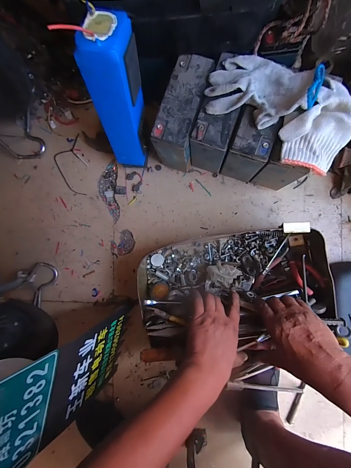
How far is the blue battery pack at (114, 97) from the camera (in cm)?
43.2
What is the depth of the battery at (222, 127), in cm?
49.2
